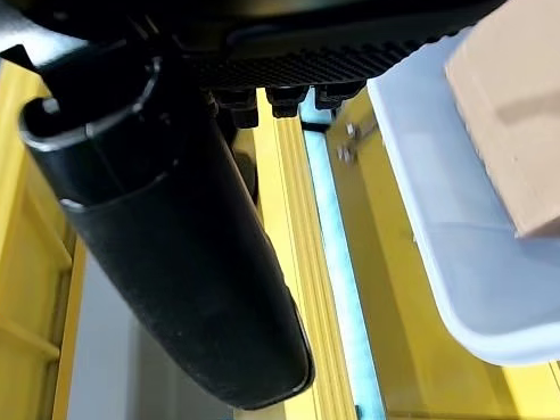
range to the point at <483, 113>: 43.9 centimetres.
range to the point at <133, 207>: 5.5 centimetres.
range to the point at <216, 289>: 6.9 centimetres.
